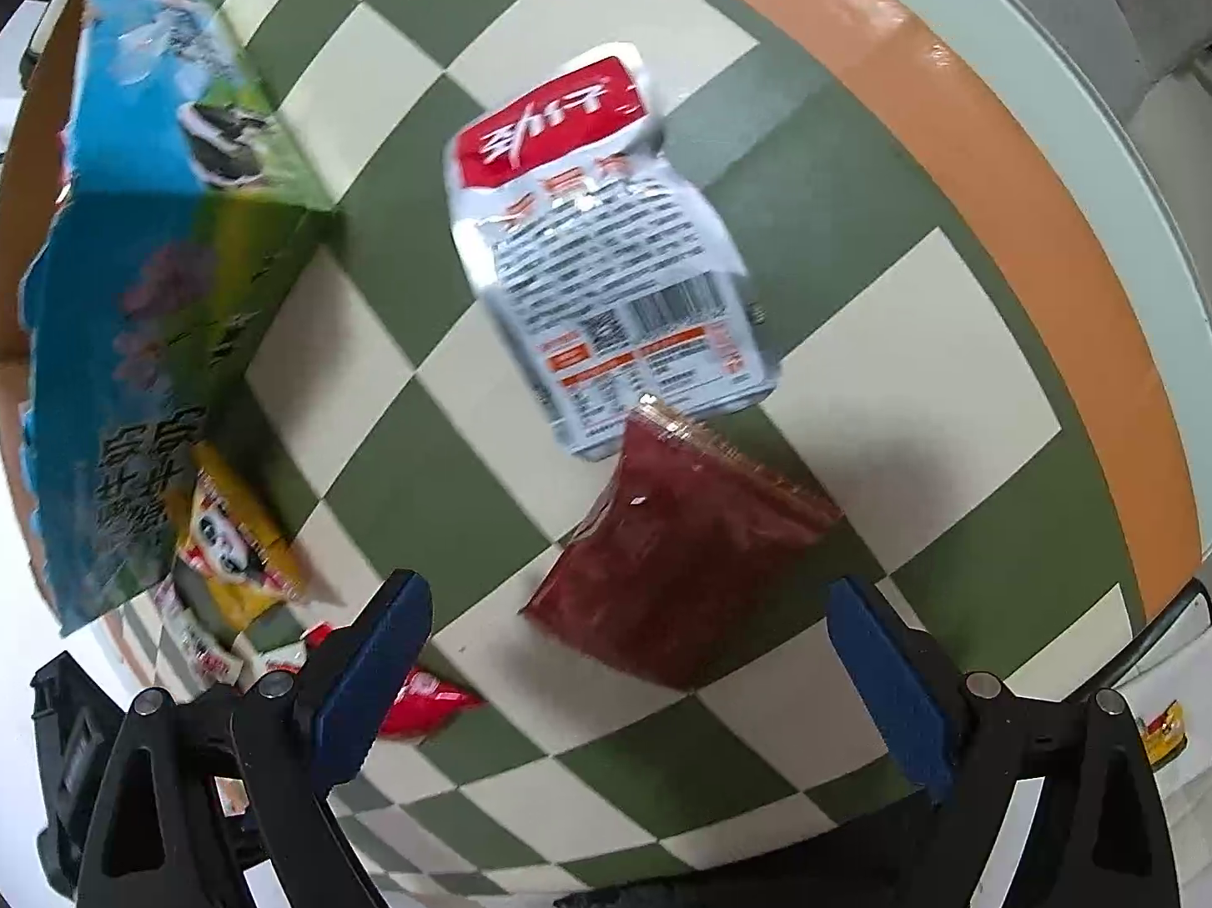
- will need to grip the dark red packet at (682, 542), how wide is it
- 2.4 inches.
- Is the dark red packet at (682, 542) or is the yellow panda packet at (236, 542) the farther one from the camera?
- The yellow panda packet.
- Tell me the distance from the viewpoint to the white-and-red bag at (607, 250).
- 5.6 inches.
